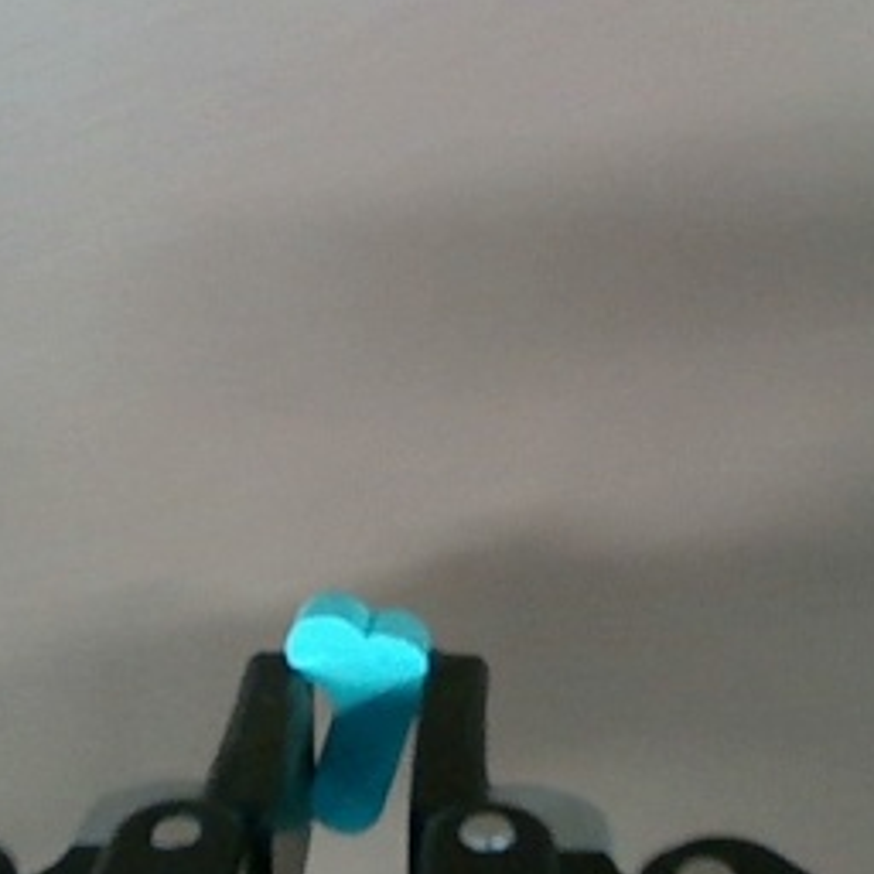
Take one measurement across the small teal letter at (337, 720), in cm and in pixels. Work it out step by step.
Physical size ≈ 2.5 cm
Edges: (311, 806), (373, 608)
Size in the image = sqrt((373 - 311)^2 + (806 - 608)^2) = 207 px
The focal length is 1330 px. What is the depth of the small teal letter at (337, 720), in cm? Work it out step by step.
Depth = focal length * physical size / size in the image = 1330 * 2.5 / 207 = 16.1 cm
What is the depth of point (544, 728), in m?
0.214
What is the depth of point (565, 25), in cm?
20.0
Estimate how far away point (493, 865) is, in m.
0.114
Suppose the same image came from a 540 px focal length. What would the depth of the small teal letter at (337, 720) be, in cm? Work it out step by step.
Depth = focal length * physical size / size in the image = 540 * 2.5 / 207 = 6.5 cm
